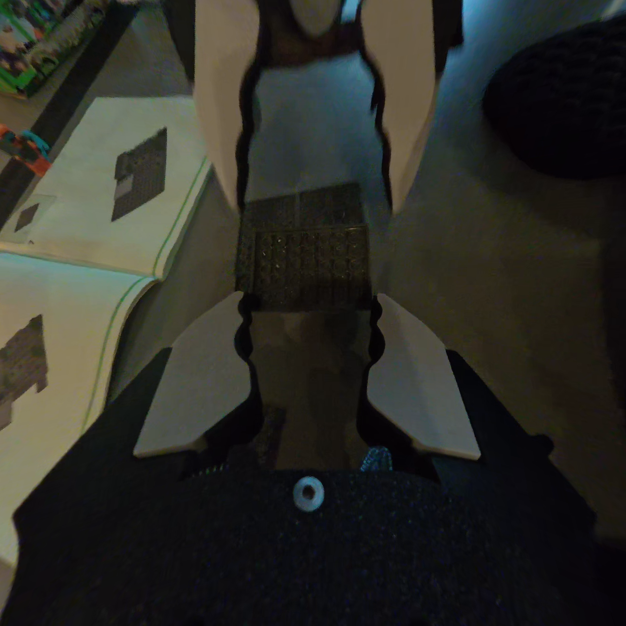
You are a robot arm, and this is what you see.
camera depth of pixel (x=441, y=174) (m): 0.200
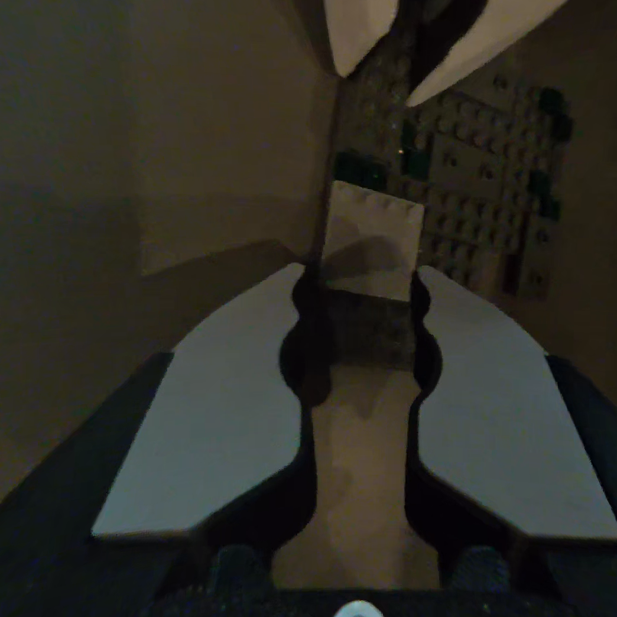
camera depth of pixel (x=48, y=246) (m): 0.124
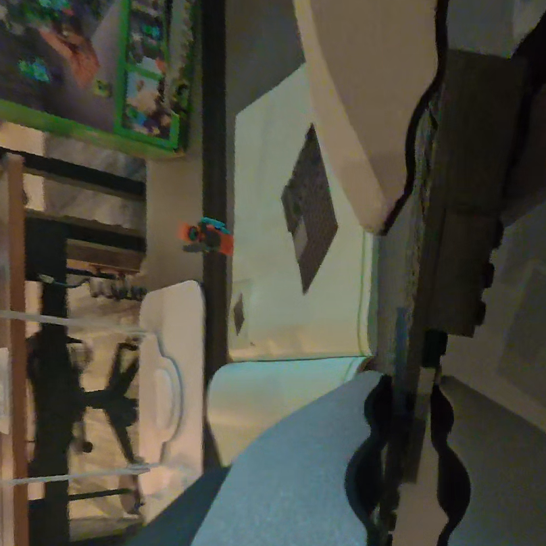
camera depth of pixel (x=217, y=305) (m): 0.516
